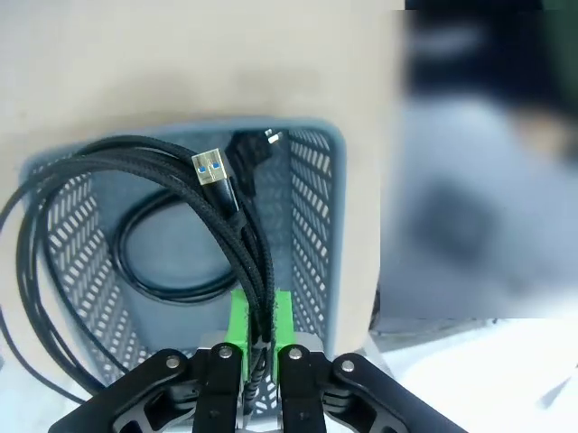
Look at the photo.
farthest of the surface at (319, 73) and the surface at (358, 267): surface at (358, 267)
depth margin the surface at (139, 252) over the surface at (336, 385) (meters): 0.239
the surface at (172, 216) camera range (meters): 0.324
